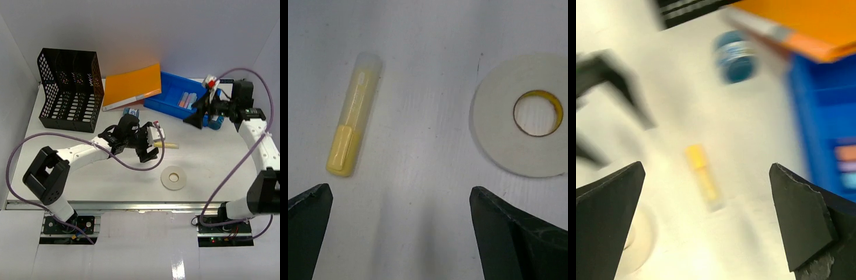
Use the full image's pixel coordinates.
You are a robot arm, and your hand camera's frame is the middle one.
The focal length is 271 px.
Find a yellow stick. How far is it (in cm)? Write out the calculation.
Pixel: (353, 125)
Edge pixels: (337, 175), (372, 54)
Size in the image = sqrt((372 - 337)^2 + (175 - 54)^2) = 126 px
True size ≈ 11.8 cm
Distance from the camera = focal length * true size / size in the image = 271 * 11.8 / 126 = 25.4 cm
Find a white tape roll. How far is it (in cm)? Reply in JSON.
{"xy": [537, 114], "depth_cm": 23.6}
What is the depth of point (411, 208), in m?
0.242
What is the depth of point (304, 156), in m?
0.260
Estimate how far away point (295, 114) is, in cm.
26.6
